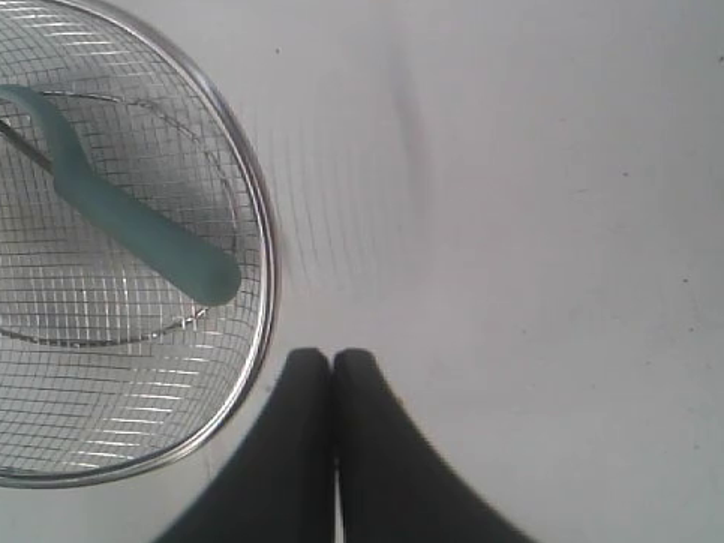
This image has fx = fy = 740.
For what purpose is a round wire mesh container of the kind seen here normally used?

Holding or draining items

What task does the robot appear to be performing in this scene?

Possibly picking up or placing a utensil

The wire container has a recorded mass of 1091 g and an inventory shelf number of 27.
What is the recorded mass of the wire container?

The recorded mass of the wire container is 1091 g.

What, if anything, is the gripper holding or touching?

The gripper does not appear to be holding anything.

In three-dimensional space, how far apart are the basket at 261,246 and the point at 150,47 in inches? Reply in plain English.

Going straight from the basket at 261,246 to the point at 150,47 covers 3.0 inches.

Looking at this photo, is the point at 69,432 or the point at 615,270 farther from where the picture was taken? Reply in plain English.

Checking the point at 69,432 against the point at 615,270, the farther from the camera turns out to be the point at 69,432.

